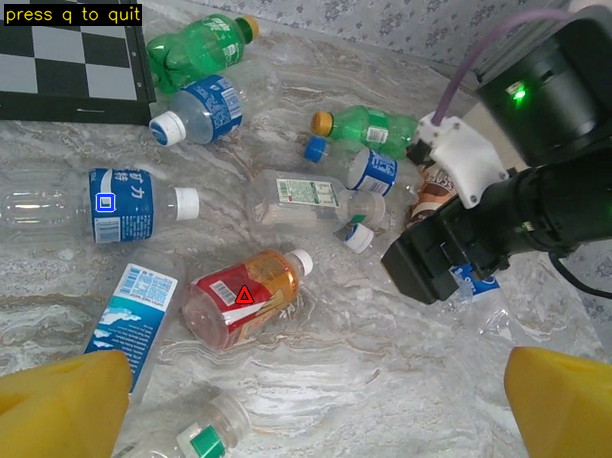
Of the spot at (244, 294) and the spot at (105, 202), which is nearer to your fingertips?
The spot at (244, 294).
